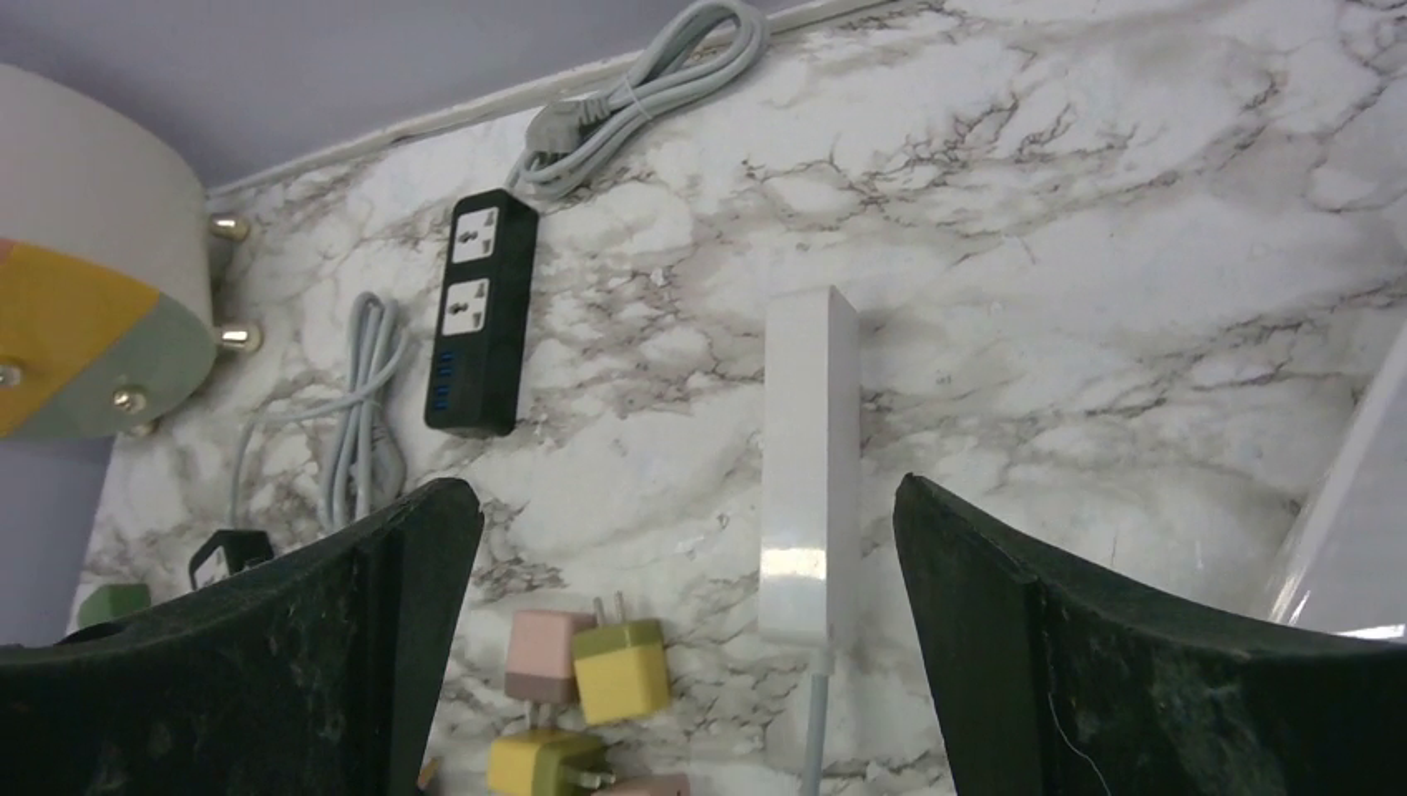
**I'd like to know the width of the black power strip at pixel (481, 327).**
56 millimetres

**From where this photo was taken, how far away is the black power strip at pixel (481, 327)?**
443 millimetres

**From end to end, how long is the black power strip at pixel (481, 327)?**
160 millimetres

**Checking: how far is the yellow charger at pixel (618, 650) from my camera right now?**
354 millimetres

